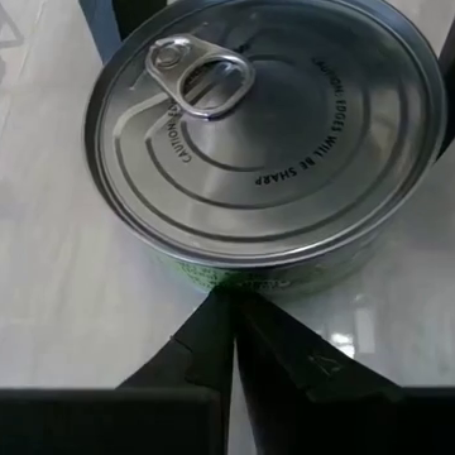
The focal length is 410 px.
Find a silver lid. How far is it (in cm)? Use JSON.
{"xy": [249, 183], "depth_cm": 9.5}
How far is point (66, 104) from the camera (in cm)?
17.3
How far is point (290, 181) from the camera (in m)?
0.094
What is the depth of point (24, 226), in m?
0.148
